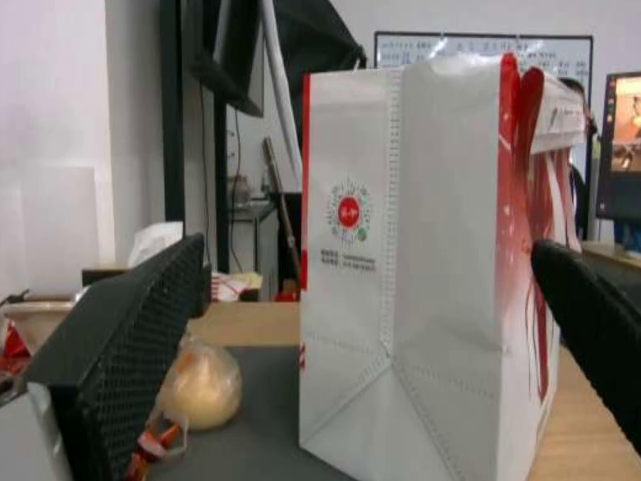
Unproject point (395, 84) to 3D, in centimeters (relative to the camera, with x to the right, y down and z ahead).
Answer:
(6.2, -9.6, 32.5)

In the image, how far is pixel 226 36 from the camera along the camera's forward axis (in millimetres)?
1089

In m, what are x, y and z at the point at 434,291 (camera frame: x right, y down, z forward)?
(0.090, 0.030, 0.312)

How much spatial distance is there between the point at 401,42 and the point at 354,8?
371 mm

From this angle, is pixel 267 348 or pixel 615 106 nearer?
pixel 267 348

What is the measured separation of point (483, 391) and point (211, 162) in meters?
1.327

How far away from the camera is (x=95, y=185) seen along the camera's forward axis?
83.6 cm

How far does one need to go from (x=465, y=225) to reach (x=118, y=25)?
2.802ft

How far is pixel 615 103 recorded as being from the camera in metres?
1.016

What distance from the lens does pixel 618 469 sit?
429 mm

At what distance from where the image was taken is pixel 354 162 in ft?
1.137

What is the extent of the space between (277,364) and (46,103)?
2.087 feet

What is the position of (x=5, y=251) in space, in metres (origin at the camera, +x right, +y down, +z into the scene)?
(-0.671, 0.017, 0.866)

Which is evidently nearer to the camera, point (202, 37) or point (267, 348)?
point (267, 348)

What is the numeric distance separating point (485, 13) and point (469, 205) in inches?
110.19

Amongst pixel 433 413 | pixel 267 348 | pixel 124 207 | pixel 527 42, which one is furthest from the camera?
pixel 527 42

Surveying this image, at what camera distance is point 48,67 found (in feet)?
2.682

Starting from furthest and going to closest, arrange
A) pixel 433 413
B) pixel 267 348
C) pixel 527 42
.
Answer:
pixel 527 42 > pixel 267 348 > pixel 433 413

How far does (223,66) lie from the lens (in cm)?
105.6

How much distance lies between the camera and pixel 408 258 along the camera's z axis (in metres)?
0.321

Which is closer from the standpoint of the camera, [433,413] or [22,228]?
[433,413]

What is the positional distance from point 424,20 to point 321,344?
267.4 cm

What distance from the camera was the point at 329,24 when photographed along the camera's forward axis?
1.370 meters
